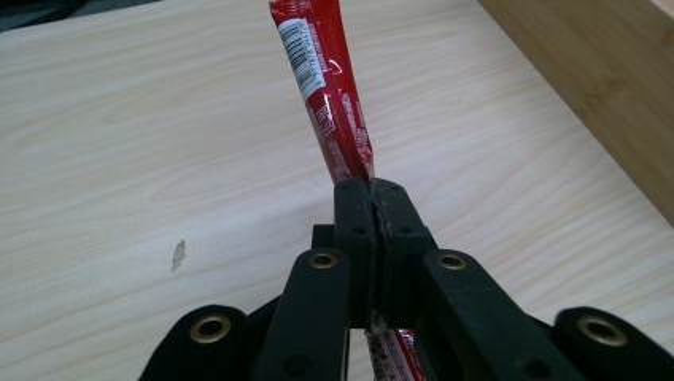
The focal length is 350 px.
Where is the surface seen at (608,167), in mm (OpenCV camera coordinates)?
(173, -15, 218)

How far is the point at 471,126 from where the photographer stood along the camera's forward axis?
9.06 inches

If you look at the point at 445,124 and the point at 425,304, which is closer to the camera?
the point at 425,304

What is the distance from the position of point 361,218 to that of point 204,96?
0.629 ft

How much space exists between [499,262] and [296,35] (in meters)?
0.155

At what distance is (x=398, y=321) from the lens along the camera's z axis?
0.274ft

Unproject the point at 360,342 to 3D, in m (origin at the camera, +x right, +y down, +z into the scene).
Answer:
(0.011, 0.073, 0.166)

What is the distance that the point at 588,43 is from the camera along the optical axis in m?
0.215

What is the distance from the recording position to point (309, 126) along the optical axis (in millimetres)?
226

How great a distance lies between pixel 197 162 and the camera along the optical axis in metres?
0.211

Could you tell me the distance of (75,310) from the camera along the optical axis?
0.170 m

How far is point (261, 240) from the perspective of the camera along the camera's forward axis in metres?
0.189

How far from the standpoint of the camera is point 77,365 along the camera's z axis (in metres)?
0.158

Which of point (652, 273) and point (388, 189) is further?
point (652, 273)

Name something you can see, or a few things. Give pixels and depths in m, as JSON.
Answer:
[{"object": "red stick packet", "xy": [329, 96], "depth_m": 0.116}, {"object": "desk", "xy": [120, 157], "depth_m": 0.211}]

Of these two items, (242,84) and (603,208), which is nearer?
(603,208)

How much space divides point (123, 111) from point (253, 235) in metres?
0.129
